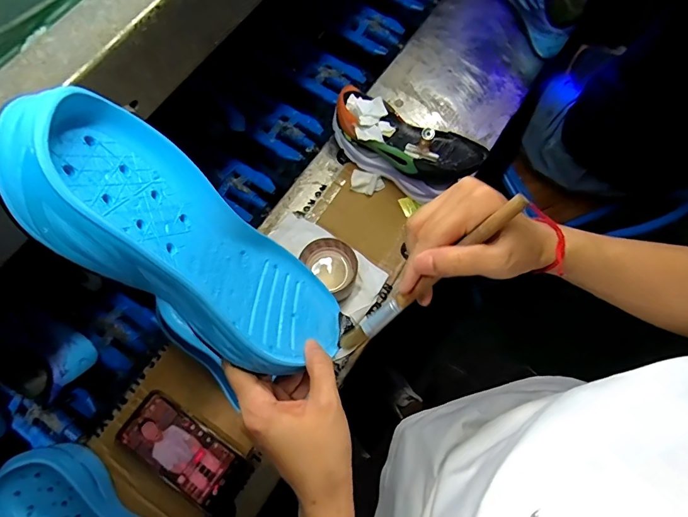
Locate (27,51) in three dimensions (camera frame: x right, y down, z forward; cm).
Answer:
(-20.2, -13.2, 26.7)

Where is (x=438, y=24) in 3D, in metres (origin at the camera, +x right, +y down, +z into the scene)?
(0.178, -0.438, 0.786)

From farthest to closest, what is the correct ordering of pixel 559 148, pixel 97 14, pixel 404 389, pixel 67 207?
pixel 404 389
pixel 559 148
pixel 97 14
pixel 67 207

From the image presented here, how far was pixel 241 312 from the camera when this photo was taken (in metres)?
0.28

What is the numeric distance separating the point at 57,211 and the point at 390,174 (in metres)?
0.52

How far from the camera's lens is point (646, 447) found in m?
0.20

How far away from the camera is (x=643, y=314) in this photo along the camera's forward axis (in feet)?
1.16

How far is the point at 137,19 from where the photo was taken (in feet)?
0.93

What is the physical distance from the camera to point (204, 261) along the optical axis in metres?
0.26

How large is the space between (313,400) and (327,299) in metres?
0.10

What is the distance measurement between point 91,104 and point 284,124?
0.55 metres

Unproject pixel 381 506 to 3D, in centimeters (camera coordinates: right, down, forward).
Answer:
(3.8, 24.9, 42.0)

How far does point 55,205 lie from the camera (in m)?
0.19

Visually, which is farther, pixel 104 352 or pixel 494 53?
pixel 494 53

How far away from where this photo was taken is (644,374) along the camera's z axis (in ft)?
0.76

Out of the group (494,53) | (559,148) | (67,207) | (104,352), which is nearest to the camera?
(67,207)

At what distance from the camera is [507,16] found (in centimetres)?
81.1

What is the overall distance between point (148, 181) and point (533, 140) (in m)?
0.89

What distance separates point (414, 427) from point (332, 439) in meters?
0.17

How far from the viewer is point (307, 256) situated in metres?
0.60

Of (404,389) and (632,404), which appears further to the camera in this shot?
(404,389)

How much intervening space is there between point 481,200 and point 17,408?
2.195 feet

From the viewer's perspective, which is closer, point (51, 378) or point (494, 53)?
point (51, 378)
